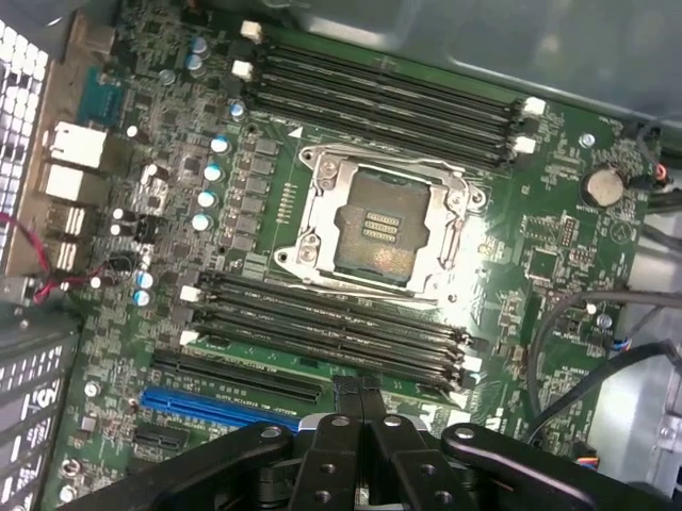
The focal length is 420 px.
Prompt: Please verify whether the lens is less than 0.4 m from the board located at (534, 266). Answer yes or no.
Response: Yes

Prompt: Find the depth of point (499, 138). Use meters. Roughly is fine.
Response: Roughly 0.23 m from the viewpoint.

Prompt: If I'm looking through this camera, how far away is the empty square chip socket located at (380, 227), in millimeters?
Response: Estimated at 226 mm.

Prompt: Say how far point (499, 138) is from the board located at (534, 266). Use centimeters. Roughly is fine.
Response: About 7 cm.

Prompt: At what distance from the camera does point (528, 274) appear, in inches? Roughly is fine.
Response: 9 in from the camera.

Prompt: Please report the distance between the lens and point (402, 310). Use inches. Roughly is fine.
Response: It's roughly 9 in from the lens.

